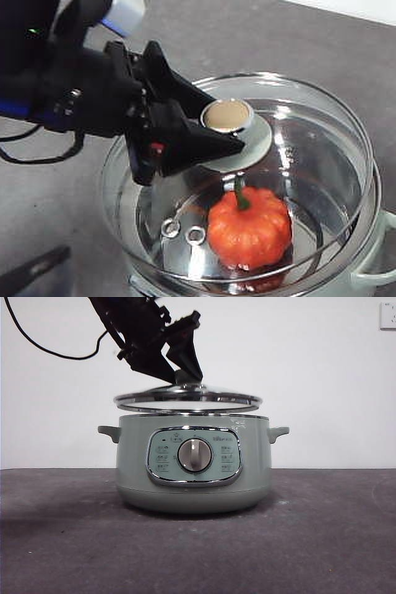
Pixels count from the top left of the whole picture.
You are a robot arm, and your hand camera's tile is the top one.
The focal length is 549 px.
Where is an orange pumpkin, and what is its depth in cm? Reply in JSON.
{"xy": [248, 226], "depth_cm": 50.8}
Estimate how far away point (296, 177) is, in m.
0.599
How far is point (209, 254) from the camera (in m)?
0.560
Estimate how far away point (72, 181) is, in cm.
70.2
